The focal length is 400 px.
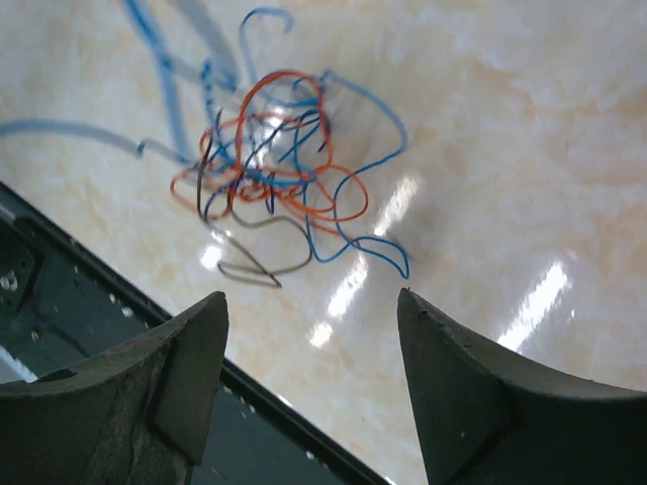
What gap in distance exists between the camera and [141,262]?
1.043 ft

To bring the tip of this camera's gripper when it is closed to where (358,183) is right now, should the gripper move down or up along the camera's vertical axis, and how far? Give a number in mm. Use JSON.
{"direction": "up", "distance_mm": 61}

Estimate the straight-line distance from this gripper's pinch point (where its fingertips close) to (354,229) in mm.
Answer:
120

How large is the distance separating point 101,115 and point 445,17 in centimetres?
26.7

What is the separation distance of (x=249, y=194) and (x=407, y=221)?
11.3 cm

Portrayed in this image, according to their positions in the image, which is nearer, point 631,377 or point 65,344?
point 631,377

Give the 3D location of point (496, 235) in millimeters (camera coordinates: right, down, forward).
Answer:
(104, -6, 236)

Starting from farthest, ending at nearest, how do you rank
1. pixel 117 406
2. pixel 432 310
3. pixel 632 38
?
pixel 632 38 > pixel 432 310 > pixel 117 406

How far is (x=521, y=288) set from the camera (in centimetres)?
23.4

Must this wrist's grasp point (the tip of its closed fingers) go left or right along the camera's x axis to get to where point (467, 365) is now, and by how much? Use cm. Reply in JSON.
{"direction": "right", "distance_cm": 3.4}

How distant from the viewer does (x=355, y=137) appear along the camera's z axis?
0.841ft

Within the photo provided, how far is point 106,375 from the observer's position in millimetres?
73

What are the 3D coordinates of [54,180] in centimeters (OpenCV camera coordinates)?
(-23.3, -5.7, 33.8)

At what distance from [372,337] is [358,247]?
0.062m

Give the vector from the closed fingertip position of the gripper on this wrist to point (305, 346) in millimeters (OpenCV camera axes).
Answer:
(-9, 51, 132)

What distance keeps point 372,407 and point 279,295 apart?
0.329ft

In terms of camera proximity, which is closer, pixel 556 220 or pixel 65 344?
pixel 556 220

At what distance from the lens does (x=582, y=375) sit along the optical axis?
0.750 ft

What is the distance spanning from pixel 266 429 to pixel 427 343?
226 millimetres

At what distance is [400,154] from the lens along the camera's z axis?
249mm

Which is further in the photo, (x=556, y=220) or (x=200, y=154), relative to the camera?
(x=200, y=154)

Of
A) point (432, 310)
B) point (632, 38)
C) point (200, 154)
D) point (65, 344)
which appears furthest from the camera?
point (65, 344)

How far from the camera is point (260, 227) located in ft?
0.928

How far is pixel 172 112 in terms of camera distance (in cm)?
29.6

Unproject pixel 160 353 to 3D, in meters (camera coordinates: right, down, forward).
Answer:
(-0.036, 0.024, 0.087)

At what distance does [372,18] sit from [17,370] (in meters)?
0.424

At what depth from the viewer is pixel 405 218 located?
251mm
